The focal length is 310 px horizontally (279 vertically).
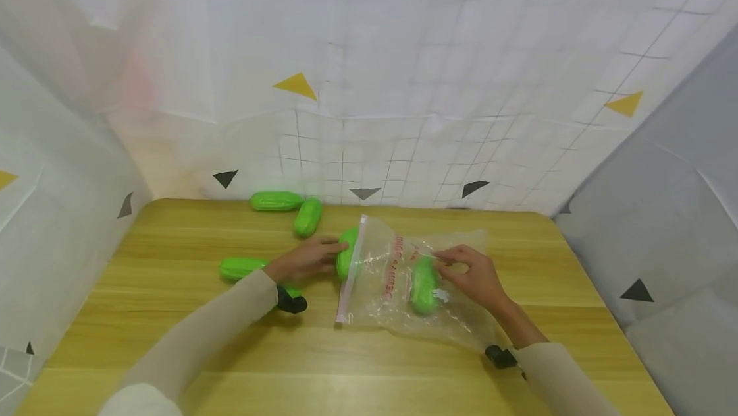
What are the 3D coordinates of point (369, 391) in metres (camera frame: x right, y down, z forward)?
(0.001, 0.324, 0.509)

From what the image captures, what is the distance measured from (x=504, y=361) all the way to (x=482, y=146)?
1.429 feet

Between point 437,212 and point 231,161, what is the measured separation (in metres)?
0.509

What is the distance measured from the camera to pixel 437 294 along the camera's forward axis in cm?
58.8

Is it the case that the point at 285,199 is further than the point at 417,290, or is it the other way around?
the point at 285,199

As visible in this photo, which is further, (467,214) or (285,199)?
(467,214)

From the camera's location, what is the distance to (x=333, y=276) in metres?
0.618

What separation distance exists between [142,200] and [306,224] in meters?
0.399

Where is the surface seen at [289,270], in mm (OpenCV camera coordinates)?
(-134, 115, 518)

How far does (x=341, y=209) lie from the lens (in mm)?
772

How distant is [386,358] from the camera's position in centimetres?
55.1

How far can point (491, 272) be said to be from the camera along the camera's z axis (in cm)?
54.1

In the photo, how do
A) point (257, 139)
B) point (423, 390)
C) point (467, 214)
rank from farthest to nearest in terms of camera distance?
1. point (467, 214)
2. point (257, 139)
3. point (423, 390)

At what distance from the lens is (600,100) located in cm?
57.7

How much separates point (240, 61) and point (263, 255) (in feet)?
1.377

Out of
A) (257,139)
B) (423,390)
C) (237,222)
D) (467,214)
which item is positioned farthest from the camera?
(467,214)

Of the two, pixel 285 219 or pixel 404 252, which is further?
pixel 285 219

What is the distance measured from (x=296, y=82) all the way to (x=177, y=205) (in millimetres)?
458

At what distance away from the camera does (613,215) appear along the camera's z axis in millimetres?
708

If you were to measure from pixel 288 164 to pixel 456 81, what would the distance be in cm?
37.2

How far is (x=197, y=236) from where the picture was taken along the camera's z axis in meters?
0.678

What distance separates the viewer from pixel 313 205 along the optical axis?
28.13 inches

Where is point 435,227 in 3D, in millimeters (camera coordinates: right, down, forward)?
(148, 49, 724)
